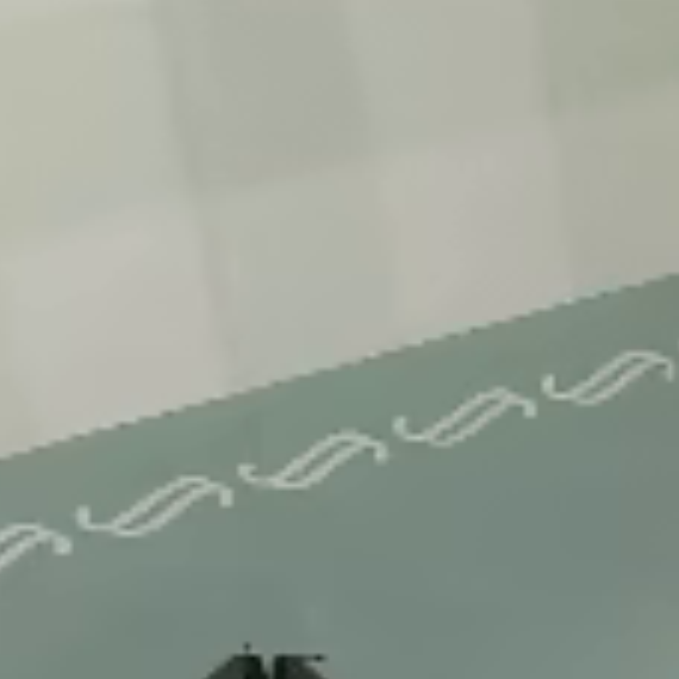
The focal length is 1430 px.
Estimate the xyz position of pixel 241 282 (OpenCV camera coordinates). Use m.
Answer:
(-0.020, -0.011, 0.288)

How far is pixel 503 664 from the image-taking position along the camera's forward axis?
32.1 cm

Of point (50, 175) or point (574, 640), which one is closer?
point (50, 175)

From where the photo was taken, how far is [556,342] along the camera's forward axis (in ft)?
1.032

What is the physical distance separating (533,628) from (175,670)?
83 mm

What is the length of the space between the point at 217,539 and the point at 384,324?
5.6 cm

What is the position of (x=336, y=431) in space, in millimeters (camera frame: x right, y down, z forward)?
(-1, 19, 300)

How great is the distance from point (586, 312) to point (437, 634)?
0.078 metres

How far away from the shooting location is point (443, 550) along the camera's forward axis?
31.3 centimetres

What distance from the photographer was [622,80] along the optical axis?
1.017 ft

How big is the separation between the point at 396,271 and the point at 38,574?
9.6 centimetres

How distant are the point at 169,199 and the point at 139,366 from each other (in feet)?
0.109

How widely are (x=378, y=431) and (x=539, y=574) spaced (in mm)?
53

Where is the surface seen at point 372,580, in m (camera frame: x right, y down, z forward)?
(0.007, 0.052, 0.308)

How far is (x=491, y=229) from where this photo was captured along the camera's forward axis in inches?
12.02

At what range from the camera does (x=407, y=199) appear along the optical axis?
0.298 m

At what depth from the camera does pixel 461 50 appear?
0.973 feet

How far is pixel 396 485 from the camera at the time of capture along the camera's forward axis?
307 millimetres

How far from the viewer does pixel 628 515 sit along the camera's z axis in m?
0.327
